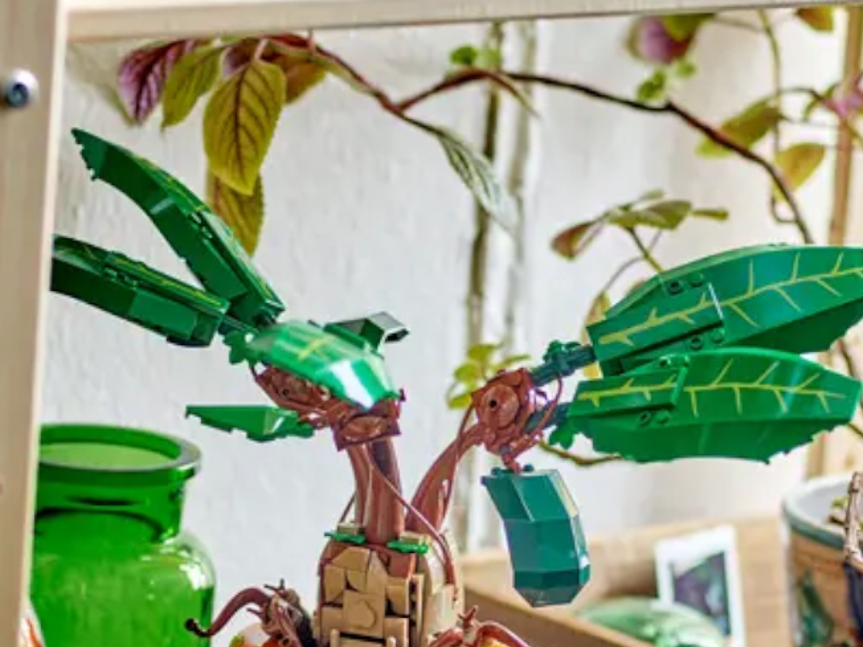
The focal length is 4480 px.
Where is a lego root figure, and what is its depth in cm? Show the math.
Position in the image: (555, 400)
Opposite edges: (50, 285), (859, 400)
Apparent size = √((859 - 50)² + (400 - 285)²) = 817 px
Real size ≈ 23.1 cm
Depth = focal length · real size / apparent size = 4480 · 23.1 / 817 = 126.7 cm
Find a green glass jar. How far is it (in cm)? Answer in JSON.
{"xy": [119, 610], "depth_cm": 133.0}
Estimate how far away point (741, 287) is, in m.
1.268
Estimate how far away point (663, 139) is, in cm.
163.0
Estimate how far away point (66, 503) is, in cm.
132.4
